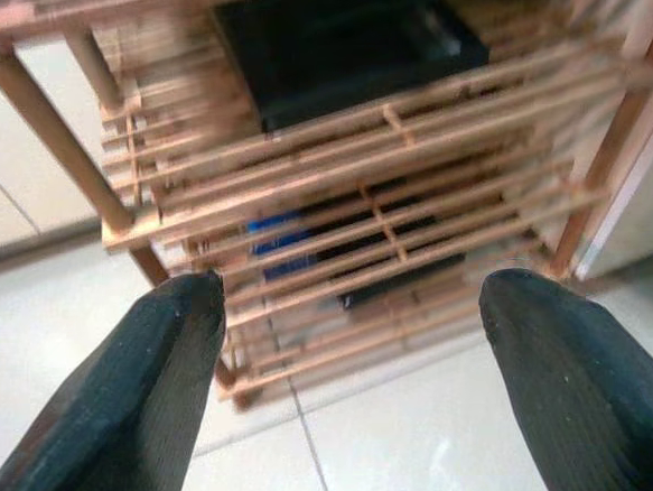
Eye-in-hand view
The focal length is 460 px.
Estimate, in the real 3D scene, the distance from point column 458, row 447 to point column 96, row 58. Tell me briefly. Measured point to point, point column 458, row 447 and point column 96, row 58 are 71.7 cm apart.
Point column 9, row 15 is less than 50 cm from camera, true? Yes
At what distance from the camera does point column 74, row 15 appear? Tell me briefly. The distance between the lens and point column 74, row 15 is 28.4 cm.
